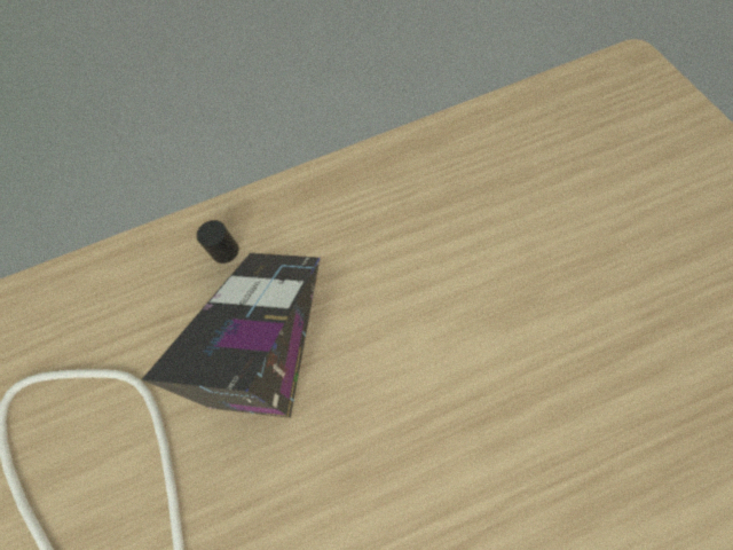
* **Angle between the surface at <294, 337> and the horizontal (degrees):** 90 deg
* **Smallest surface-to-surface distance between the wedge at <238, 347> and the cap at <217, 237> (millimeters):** 9 mm
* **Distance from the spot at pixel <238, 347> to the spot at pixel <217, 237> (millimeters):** 106 mm
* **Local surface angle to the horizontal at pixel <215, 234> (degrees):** 1 deg
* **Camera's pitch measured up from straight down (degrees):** 26 deg
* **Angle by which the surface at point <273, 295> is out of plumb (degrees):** 54 deg
